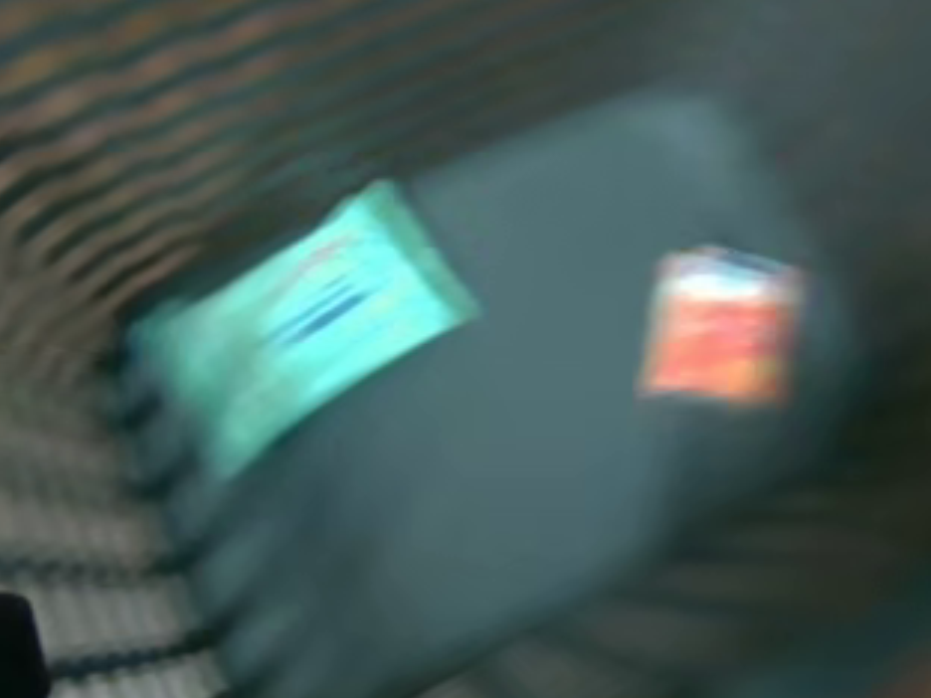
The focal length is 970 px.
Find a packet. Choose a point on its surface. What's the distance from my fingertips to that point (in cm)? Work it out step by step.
Where the fingertips would meet: at (486, 651), depth ≈ 9.5 cm
Packet: at (353, 296), depth ≈ 47.9 cm
Ahead = object depth - fingertip depth = 47.9 - 9.5 = 38.4 cm
Right of the fingertips ≈ -6.9 cm
Down from the fingertips ≈ -4.0 cm
Total distance = √(ahead² + right² + down²) = √(38.4² + (-6.9)² + (-4.0)²) = 39.2 cm
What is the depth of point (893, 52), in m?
0.391
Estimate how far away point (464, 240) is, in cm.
51.0
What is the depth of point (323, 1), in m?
0.338
